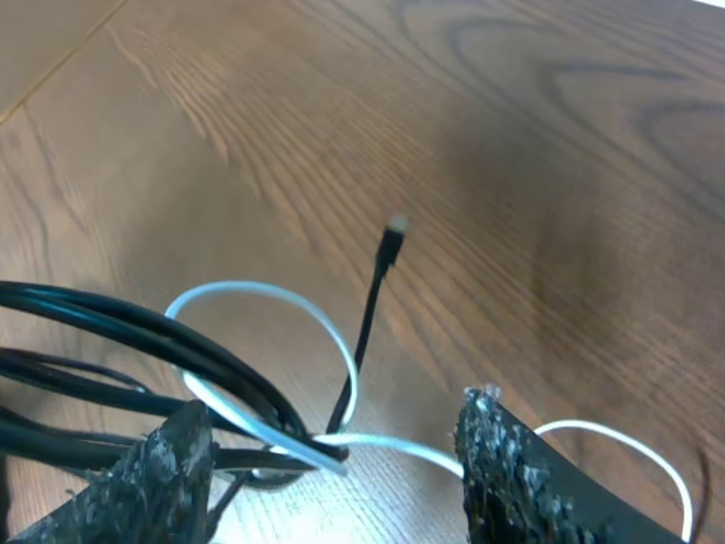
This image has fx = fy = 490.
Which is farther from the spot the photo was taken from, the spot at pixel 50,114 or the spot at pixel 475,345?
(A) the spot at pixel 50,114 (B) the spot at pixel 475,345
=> A
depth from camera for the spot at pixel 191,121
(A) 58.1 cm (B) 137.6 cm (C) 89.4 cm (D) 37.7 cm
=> A
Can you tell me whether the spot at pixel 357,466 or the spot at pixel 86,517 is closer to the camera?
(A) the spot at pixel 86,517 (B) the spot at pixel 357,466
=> A
